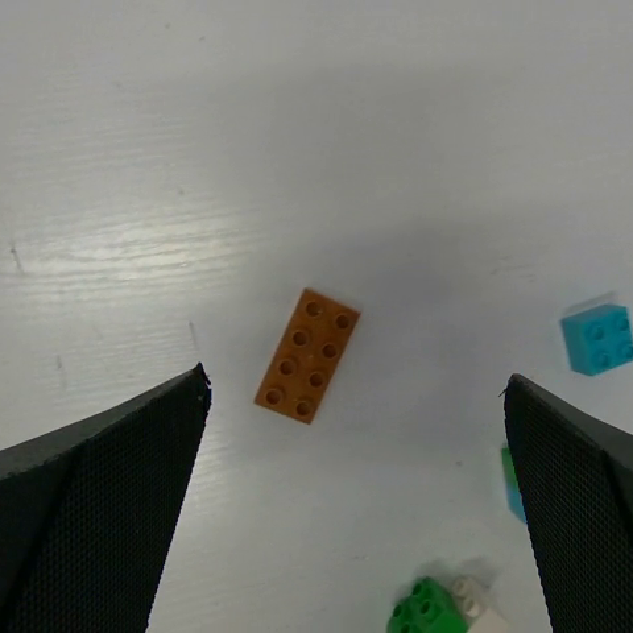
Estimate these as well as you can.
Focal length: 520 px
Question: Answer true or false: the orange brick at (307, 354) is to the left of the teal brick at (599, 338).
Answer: True.

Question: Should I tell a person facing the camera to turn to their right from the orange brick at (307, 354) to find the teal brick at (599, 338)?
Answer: No.

